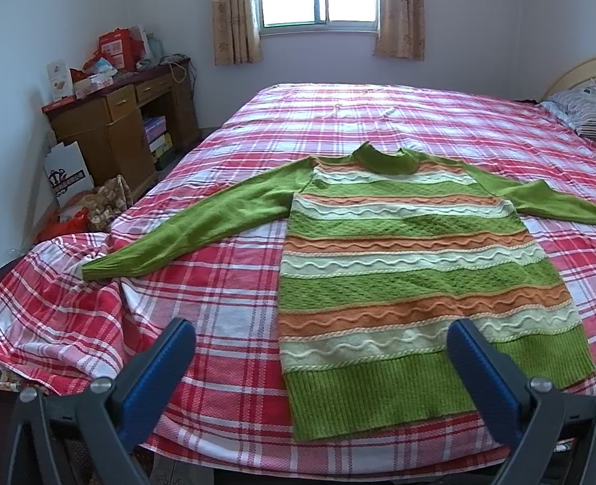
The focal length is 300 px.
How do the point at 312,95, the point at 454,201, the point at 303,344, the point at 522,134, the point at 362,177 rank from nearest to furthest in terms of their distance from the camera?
the point at 303,344 < the point at 454,201 < the point at 362,177 < the point at 522,134 < the point at 312,95

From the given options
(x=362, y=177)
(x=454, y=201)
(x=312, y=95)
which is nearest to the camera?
(x=454, y=201)

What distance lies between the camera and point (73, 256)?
0.435 m

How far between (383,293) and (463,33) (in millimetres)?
2470

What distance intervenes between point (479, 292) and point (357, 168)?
371 mm

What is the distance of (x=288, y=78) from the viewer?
2193mm

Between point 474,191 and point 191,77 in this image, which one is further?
point 191,77

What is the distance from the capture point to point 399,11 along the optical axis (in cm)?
164.9

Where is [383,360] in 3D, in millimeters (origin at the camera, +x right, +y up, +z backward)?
(91, -129, -303)

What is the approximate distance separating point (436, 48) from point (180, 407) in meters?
2.600

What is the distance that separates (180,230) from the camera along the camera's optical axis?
0.464m

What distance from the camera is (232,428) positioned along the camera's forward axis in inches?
11.07

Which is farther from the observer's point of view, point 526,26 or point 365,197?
point 526,26

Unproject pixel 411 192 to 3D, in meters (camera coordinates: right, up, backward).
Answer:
(0.213, 0.094, -0.534)

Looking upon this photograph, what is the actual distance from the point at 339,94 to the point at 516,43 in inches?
75.48

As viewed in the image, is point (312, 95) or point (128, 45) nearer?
point (312, 95)

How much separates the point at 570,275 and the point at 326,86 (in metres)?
1.411

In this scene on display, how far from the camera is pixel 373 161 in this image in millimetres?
610

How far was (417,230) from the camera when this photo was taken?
0.446 meters

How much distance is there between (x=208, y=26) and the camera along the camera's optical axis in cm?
193.8

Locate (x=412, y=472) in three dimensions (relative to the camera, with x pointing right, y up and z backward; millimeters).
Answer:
(121, -256, -245)

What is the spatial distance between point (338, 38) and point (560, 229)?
219.4cm

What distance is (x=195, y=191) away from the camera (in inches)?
22.44
